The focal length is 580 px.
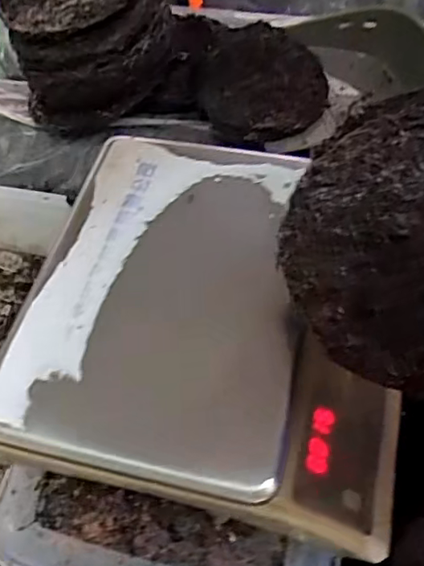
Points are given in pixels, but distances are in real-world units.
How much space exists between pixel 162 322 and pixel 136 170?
170mm

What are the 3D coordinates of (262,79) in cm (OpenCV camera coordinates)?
(6.5, -26.1, 75.2)

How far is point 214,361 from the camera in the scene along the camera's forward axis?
46.0 centimetres

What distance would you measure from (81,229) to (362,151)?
0.817 feet

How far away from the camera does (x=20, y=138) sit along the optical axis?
784 mm

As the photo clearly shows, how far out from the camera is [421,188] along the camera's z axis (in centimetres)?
42.1

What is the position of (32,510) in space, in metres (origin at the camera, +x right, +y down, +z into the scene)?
(-0.155, 0.196, 0.501)

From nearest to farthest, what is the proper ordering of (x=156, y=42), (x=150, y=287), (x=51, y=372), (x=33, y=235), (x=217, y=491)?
1. (x=217, y=491)
2. (x=51, y=372)
3. (x=150, y=287)
4. (x=156, y=42)
5. (x=33, y=235)

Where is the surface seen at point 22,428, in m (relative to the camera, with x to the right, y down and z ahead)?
(-0.137, 0.106, 0.422)

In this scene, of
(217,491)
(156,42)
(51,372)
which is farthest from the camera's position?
(156,42)

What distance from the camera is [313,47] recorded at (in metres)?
0.79

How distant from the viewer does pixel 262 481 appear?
1.307 ft

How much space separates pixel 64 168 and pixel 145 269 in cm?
34.7

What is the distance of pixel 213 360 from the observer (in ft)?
1.51

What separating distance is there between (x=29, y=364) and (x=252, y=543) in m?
0.23

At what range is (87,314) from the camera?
47.3 centimetres

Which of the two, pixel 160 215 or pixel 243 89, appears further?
pixel 243 89

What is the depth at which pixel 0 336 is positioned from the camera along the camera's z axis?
0.77 metres

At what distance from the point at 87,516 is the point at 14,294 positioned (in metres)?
0.39

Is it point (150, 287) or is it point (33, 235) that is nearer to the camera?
point (150, 287)

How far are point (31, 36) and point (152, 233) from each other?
0.37 meters

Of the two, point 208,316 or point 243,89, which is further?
point 243,89

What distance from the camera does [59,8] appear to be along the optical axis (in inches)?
28.67
